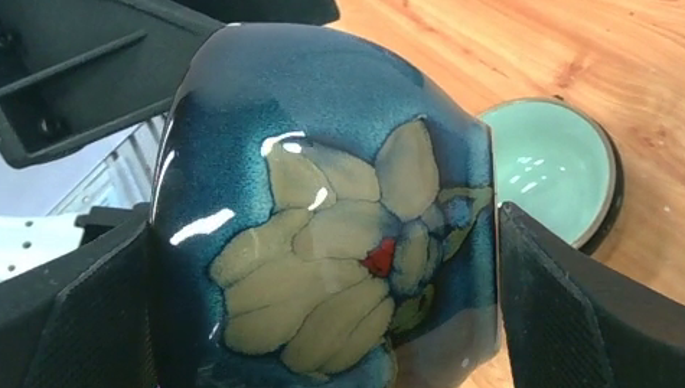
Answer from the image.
Which of these two is further from the camera: the point at 679,341, the point at 188,342?

the point at 188,342

depth of the point at 586,271

3.9in

Where along the depth axis is the point at 81,380, counting from the camera?

3.8in

How far back from the lens is the point at 447,137?

4.9in

So is the point at 234,289 further from the camera than 2in, would you say?

yes

Please report the distance between the lens and the point at 77,245.

17.8in

